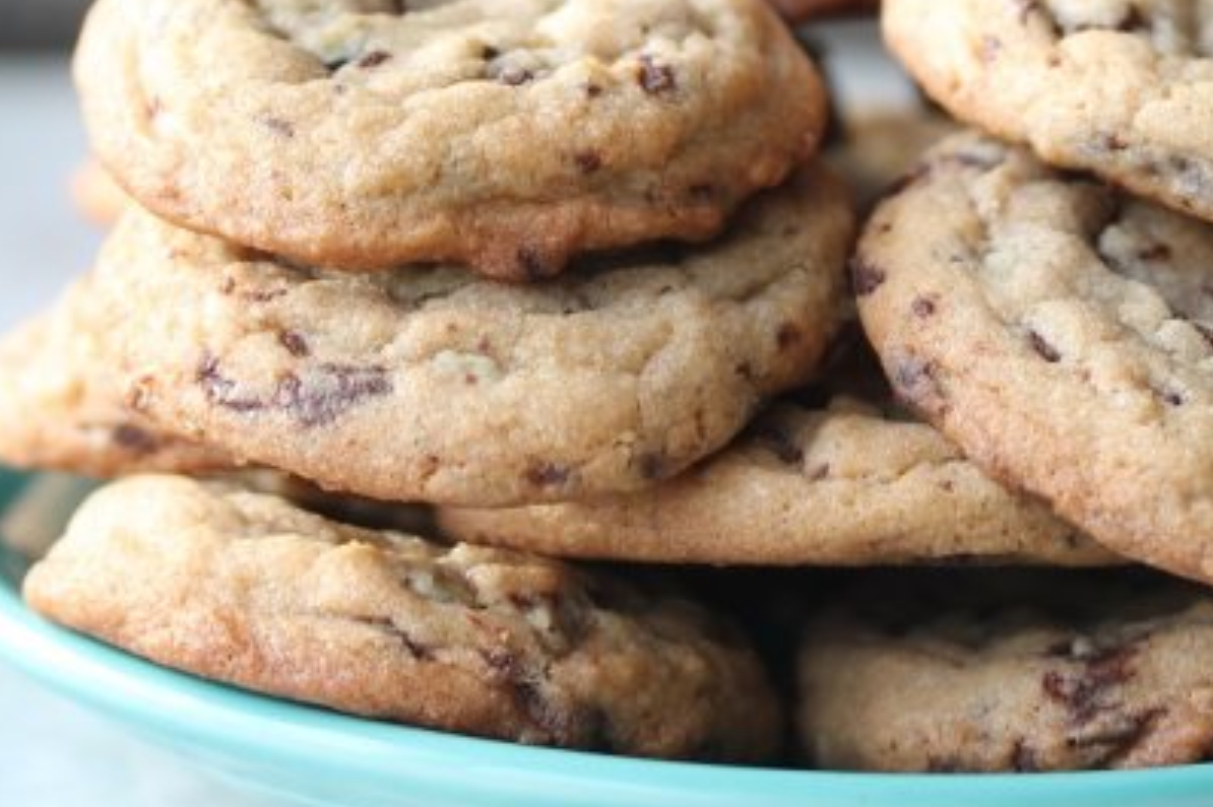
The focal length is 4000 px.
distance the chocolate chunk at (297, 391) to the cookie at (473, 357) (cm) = 1.8
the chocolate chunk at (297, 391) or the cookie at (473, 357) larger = cookie
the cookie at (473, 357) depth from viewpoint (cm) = 40.2
